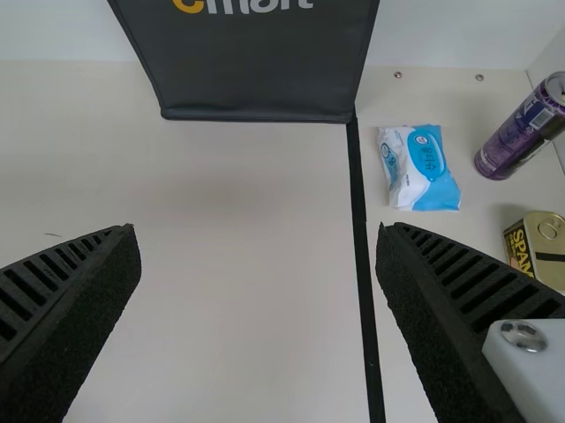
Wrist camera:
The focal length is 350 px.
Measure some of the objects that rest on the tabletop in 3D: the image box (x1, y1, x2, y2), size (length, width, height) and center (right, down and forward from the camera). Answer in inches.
blue white wipes packet: [378, 125, 461, 211]; [4.9, 3.4, 2.2]; [7.2, -2.3, 18.7] in

